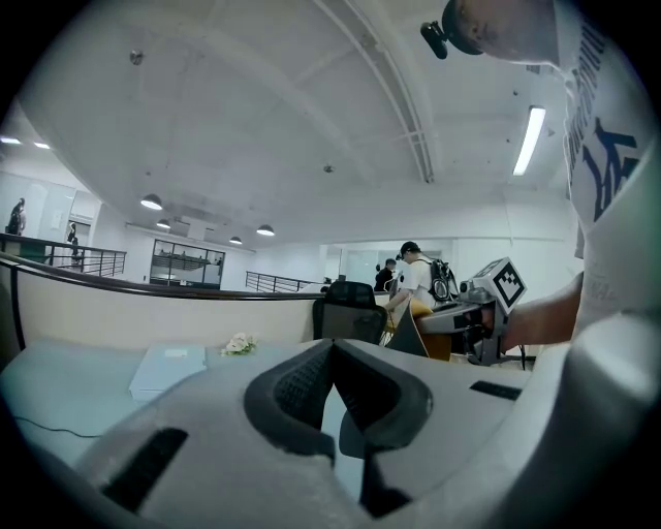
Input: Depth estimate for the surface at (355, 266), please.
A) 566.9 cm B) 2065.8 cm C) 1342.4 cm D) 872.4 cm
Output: A
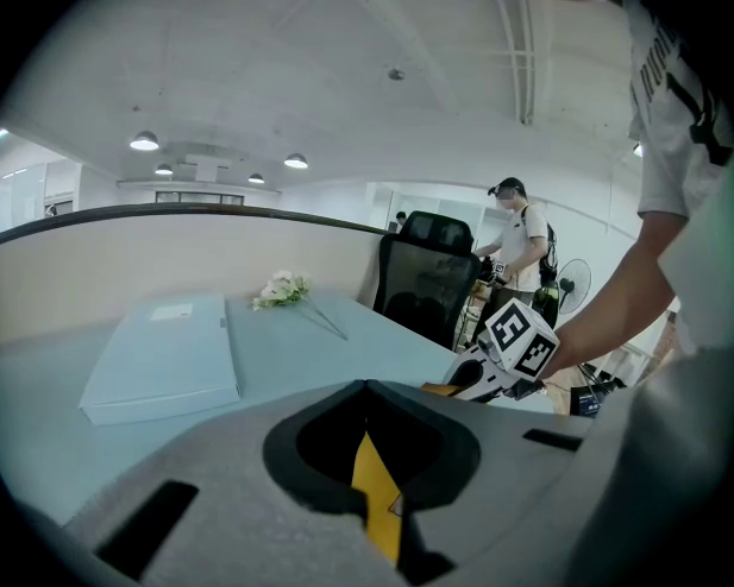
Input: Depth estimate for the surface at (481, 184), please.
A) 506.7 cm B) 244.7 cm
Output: B
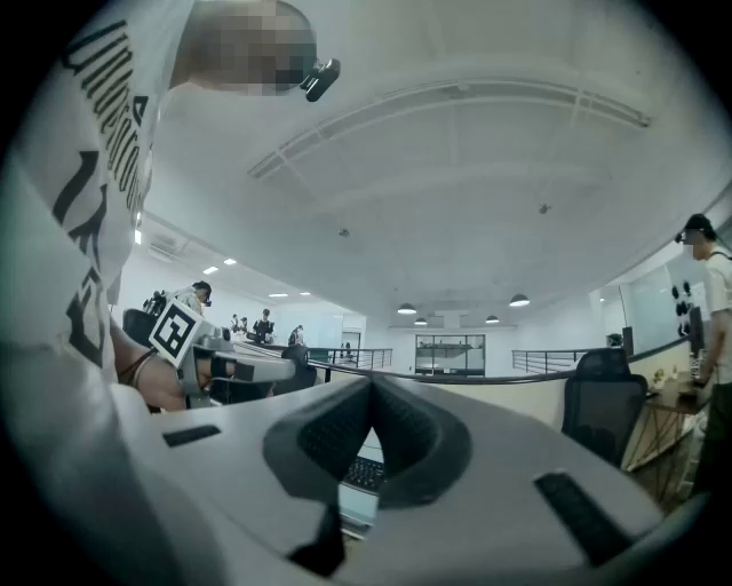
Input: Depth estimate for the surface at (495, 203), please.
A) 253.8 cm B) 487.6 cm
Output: A
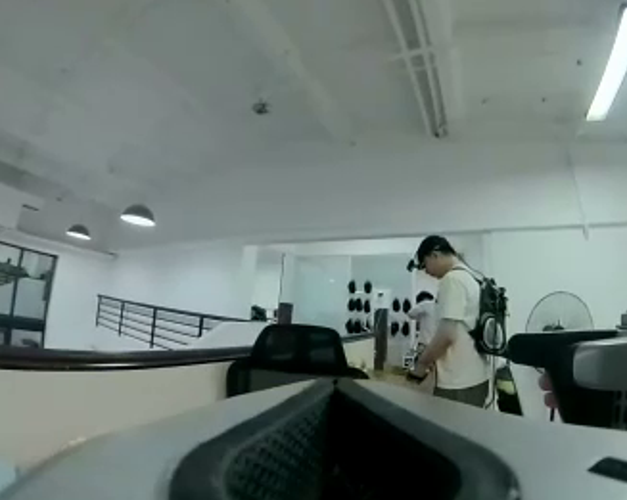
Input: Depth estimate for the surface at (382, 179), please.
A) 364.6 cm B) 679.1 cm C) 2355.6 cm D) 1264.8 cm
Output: A
